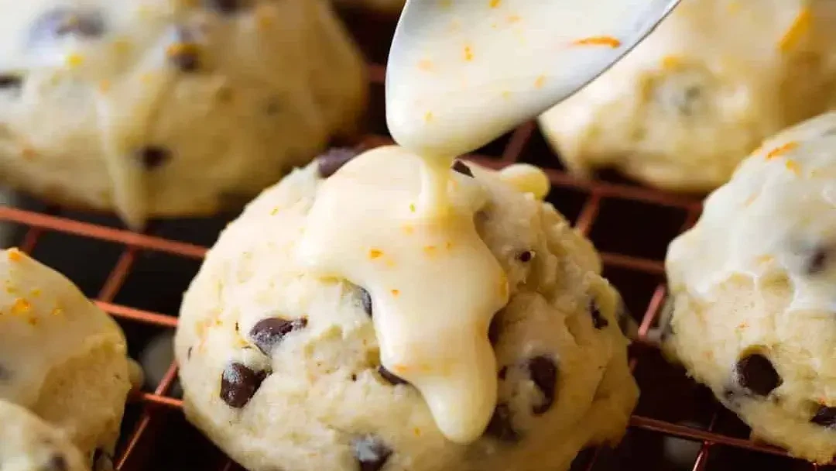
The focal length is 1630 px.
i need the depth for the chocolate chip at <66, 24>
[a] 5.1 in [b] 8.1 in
b
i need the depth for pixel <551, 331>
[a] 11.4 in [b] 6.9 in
b
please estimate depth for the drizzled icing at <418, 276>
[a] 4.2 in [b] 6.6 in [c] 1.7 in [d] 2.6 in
b
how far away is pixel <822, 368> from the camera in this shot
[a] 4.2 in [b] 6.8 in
b
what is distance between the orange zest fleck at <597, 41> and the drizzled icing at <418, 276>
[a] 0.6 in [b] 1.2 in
b
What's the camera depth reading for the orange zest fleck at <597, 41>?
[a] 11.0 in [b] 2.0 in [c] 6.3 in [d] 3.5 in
c
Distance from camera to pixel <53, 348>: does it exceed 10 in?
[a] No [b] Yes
a
